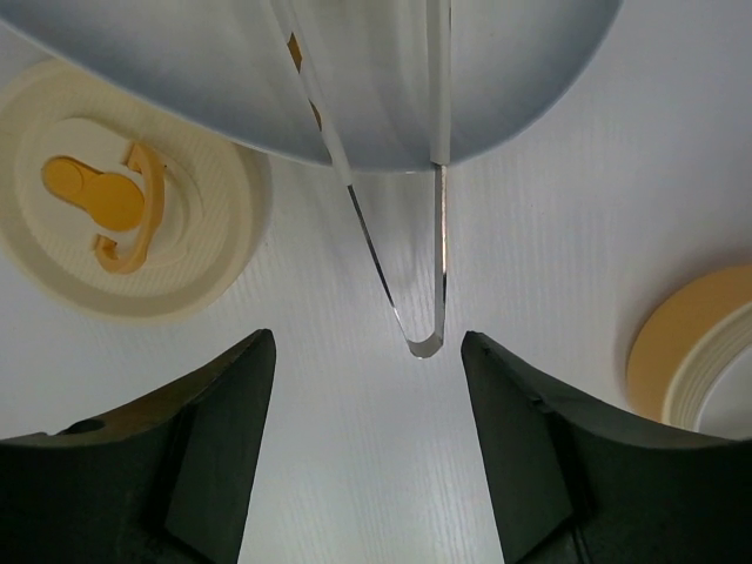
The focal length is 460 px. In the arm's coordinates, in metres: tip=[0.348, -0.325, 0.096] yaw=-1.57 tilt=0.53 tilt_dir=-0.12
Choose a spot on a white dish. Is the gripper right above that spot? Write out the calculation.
White dish: at (209, 61)
Going straight down, the gripper lands at: (361, 269)
Offset right in the picture ≈ -0.062 m
Offset up in the picture ≈ 0.092 m
Picture right, in the arm's axes = (cos(yaw), sin(yaw)) = (cos(-1.57), sin(-1.57)) = (0.001, -1.000)
Picture up, in the arm's axes = (-sin(yaw), cos(yaw)) = (1.000, 0.001)
Move = offset right × picture right + offset up × picture up = -0.062 × (0.001, -1.000) + 0.092 × (1.000, 0.001) = (0.092, 0.062) m
Goal = tip + move = (0.348, -0.325) + (0.092, 0.062) = (0.440, -0.263) m
Distance to move = √(0.092² + 0.062²) = 0.111 m
Lined up (within 0.02 m)? 0.111 ≥ 0.02, so no
